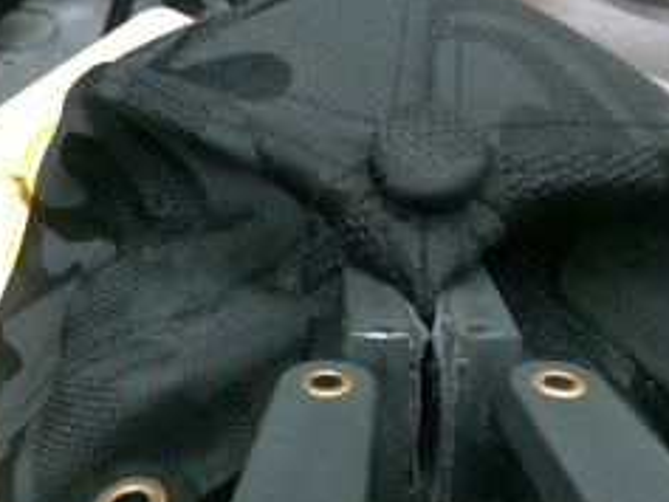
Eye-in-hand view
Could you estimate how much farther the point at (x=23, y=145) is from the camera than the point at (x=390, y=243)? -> Approx. 52.9 cm.
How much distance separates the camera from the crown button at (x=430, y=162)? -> Approx. 9.0 cm.
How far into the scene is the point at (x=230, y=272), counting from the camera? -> Approx. 10.9 cm.
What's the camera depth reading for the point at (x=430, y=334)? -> Approx. 8.7 cm.
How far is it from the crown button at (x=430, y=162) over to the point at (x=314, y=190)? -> Approx. 1.8 cm.
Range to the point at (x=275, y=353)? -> Approx. 9.7 cm.
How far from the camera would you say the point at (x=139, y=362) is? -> Approx. 10.0 cm.
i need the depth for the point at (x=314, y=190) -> Approx. 9.3 cm.
